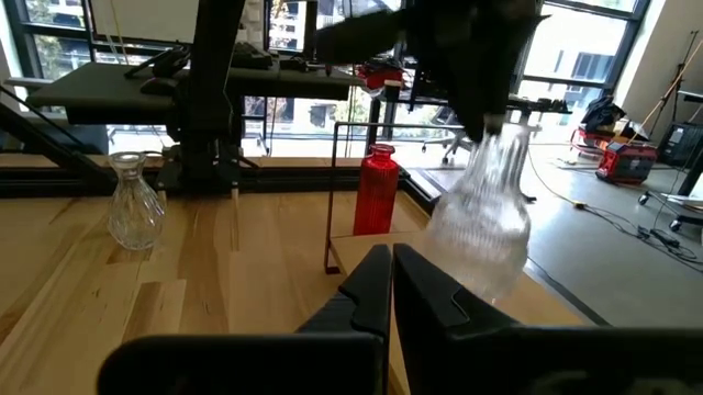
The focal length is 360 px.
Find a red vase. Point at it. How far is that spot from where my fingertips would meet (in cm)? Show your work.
Where the fingertips would meet: pixel (393, 258), depth ≈ 10.9 cm
Red vase: pixel (375, 196), depth ≈ 48.4 cm
Forward = object depth - fingertip depth = 48.4 - 10.9 = 37.5 cm
Right of the fingertips ≈ 1.2 cm
Down from the fingertips ≈ -2.0 cm
Distance = √(forward² + right² + down²) = √(37.5² + 1.2² + (-2.0)²) = 37.6 cm
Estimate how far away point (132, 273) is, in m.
0.388
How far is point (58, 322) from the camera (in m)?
0.319
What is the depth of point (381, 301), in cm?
6.8
